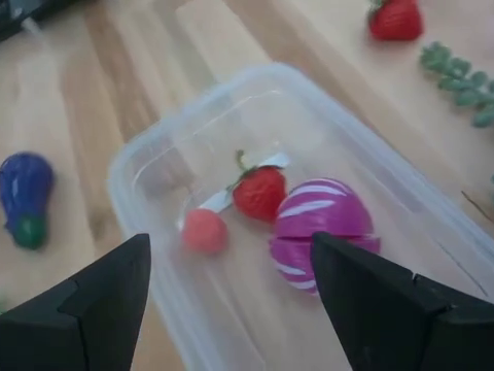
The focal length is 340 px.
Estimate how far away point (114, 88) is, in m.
0.297
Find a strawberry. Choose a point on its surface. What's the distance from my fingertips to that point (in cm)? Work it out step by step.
Where the fingertips would meet: at (233, 244), depth ~ 10.9 cm
Strawberry: at (260, 193), depth ~ 17.9 cm
Forward = object depth - fingertip depth = 17.9 - 10.9 = 7.0 cm
Right of the fingertips ~ 2.2 cm
Down from the fingertips ~ -1.5 cm
Distance = sqrt(forward**2 + right**2 + down**2) = sqrt(7.0**2 + 2.2**2 + (-1.5)**2) = 7.5 cm
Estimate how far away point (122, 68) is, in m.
0.306
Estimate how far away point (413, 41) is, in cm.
23.2
